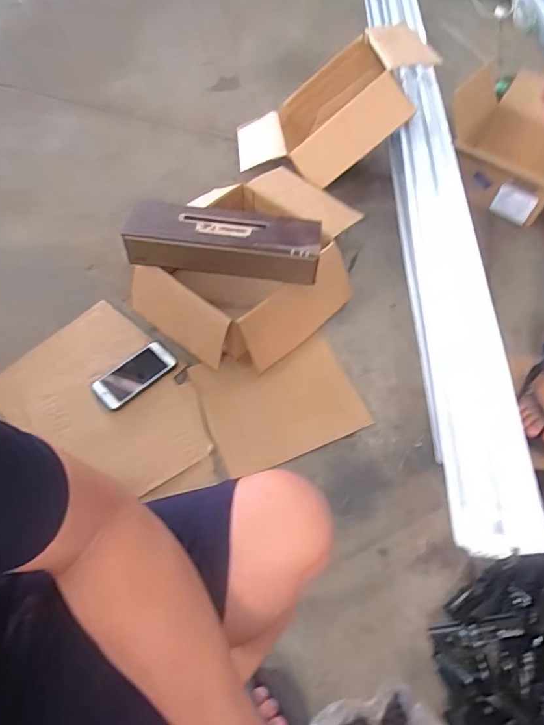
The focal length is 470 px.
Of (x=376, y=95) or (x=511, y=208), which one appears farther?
(x=511, y=208)

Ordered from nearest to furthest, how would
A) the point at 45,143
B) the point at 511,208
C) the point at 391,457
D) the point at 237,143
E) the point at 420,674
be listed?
the point at 420,674, the point at 391,457, the point at 511,208, the point at 237,143, the point at 45,143

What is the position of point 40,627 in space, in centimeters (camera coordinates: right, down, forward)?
(-21.9, 24.9, 48.2)

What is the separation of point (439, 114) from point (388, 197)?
0.25 meters

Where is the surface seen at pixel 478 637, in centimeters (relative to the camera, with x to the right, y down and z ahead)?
(30.9, 40.5, 74.0)

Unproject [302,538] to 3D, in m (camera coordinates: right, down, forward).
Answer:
(0.030, 0.168, 0.476)

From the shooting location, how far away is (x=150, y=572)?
40.5 centimetres

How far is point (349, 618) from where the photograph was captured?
2.549ft

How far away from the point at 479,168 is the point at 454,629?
105.6cm

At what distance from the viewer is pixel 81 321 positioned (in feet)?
3.53

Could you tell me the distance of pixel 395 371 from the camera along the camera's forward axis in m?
1.01

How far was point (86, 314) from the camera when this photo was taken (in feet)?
3.55

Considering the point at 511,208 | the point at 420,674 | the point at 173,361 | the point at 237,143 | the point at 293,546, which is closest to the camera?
the point at 293,546

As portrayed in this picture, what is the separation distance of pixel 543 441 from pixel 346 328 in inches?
17.34

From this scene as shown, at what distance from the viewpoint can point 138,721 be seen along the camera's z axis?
0.48 m

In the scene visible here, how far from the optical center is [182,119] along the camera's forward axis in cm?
155.2

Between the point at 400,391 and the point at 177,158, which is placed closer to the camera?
the point at 400,391

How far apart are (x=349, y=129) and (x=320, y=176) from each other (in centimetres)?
13.2

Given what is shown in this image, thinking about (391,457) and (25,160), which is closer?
(391,457)

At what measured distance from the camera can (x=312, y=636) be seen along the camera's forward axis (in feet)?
2.48

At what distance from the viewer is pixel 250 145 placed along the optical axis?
55.08 inches

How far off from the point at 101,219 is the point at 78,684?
3.550 ft

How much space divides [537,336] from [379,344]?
363 millimetres
